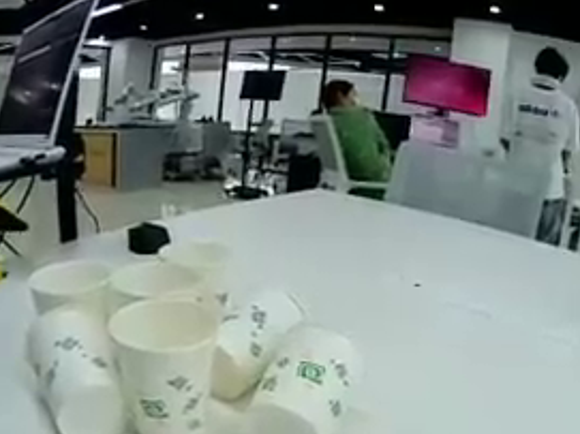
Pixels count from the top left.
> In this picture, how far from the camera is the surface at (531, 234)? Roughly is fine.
Maybe 108 centimetres.
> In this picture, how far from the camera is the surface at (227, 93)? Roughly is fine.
Maybe 545 centimetres.
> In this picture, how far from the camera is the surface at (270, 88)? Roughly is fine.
Maybe 434 centimetres.
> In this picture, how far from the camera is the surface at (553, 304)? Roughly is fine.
Maybe 61 centimetres.
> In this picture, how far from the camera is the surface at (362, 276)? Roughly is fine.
Maybe 64 centimetres.
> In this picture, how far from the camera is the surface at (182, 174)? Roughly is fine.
Maybe 493 centimetres.
